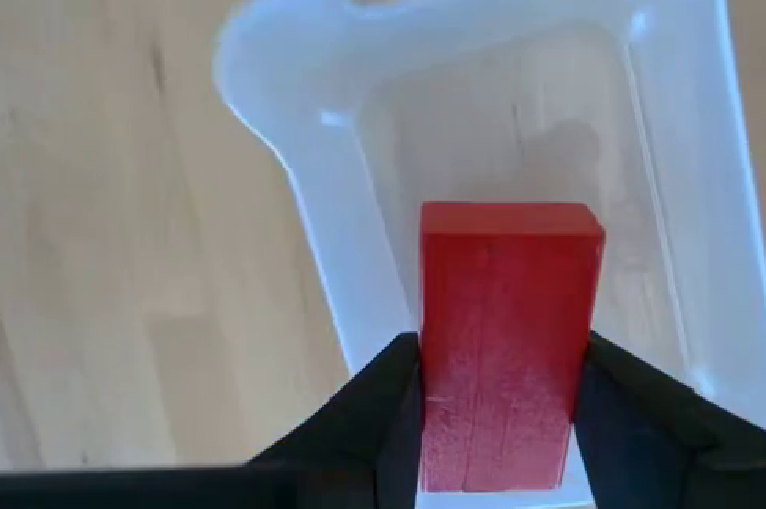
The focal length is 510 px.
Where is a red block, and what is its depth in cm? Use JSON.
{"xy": [507, 338], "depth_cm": 8.7}
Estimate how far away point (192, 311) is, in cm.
26.5
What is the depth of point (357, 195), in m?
0.228
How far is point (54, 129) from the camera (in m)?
0.258
